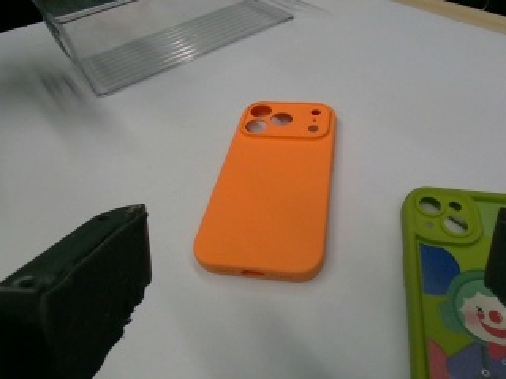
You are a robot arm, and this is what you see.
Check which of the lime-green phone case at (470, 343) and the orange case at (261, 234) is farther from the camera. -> The orange case
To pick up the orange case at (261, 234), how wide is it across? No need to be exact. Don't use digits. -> Seventy-three millimetres
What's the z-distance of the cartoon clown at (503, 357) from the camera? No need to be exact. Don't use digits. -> One hundred forty-five millimetres
